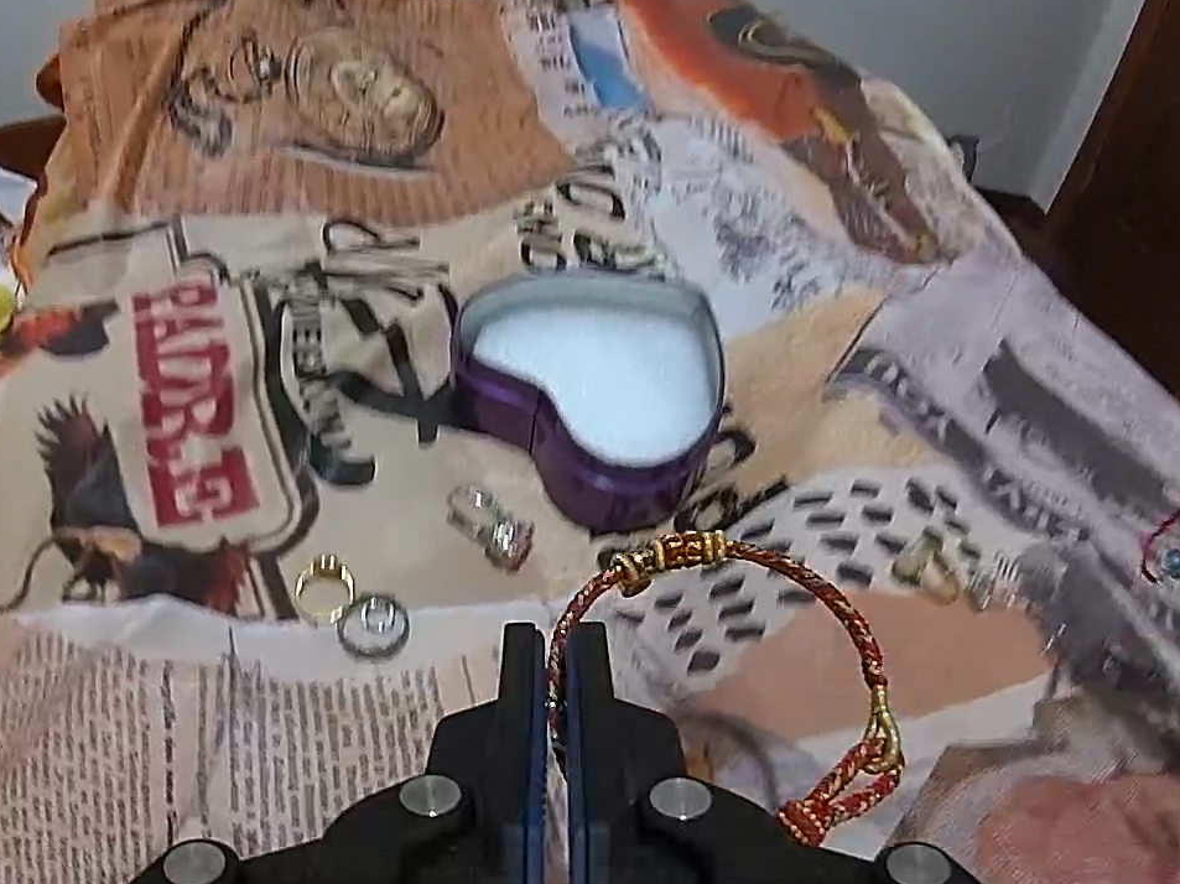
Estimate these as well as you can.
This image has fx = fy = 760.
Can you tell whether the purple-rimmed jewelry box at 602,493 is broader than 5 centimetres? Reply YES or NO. YES
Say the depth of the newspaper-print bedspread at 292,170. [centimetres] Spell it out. forty-five centimetres
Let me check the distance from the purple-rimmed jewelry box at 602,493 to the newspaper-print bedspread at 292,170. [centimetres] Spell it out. thirty-four centimetres
